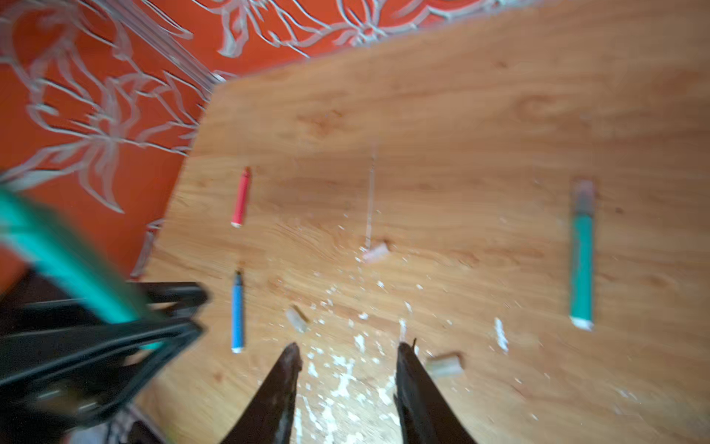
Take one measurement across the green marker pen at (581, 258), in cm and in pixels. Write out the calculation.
Real size ≈ 13.9 cm
Edges: (581, 328), (582, 180)
Size in pixels = √((582 - 581)² + (328 - 180)²) = 148 px
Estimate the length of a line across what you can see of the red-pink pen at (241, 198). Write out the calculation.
Real size ≈ 12.0 cm
Edges: (236, 227), (248, 167)
Size in pixels = √((248 - 236)² + (227 - 167)²) = 61 px
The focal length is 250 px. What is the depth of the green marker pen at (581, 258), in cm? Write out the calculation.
Distance = focal length × real size / size in pixels = 250 × 13.9 / 148 = 23.5 cm
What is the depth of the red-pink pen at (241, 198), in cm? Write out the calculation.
Distance = focal length × real size / size in pixels = 250 × 12.0 / 61 = 49.2 cm
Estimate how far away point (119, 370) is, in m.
0.139
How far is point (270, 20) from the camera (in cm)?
51.5
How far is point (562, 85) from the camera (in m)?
0.298
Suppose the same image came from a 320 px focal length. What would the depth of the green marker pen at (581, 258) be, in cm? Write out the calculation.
Distance = focal length × real size / size in pixels = 320 × 13.9 / 148 = 30.1 cm
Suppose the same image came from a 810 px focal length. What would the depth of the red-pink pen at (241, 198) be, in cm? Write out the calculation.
Distance = focal length × real size / size in pixels = 810 × 12.0 / 61 = 159.3 cm
